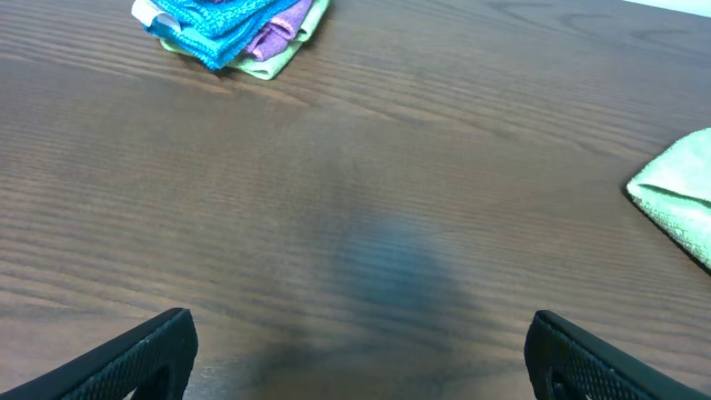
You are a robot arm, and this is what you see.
From the camera, how far is the purple cloth seen at <270, 42>? Roughly is fine. Write numbers in words. Answer: Thirty centimetres
To get the tool pointing straight at the purple cloth seen at <270, 42>, which way do I go and by how much? Roughly is fine. Write numbers in words. Answer: Left: seven centimetres; up: six centimetres
From the wrist camera, does the green cloth seen at <670, 188> show up left or right of the gripper? Answer: Right
What's the left-right separation from the fingertips to the blue cloth seen at <216, 50>? Roughly is fine. Write numbers in words. Answer: Left: ten centimetres
Determine the axial distance between the fingertips and the green cloth seen at <670, 188>. Roughly is fine. Write numbers in words. Answer: Eighteen centimetres
